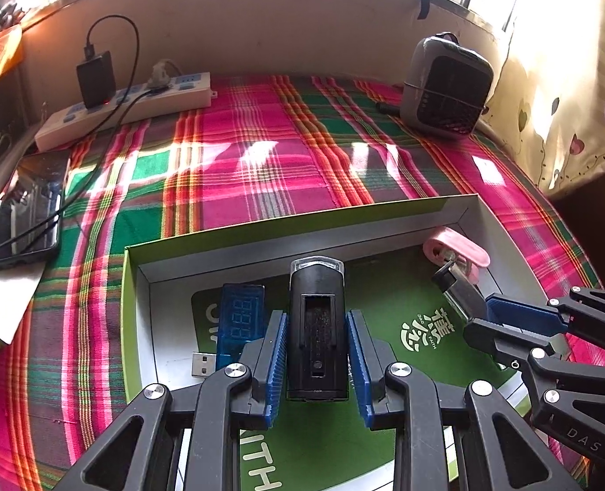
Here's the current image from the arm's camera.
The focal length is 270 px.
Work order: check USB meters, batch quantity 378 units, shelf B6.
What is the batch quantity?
378 units
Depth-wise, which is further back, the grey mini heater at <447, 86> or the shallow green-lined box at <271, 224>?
The grey mini heater.
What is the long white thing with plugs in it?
A power strip.
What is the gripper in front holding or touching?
It has a black, rounded-top device between its jaws.
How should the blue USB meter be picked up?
Gently by its sides, avoiding the metal plug.
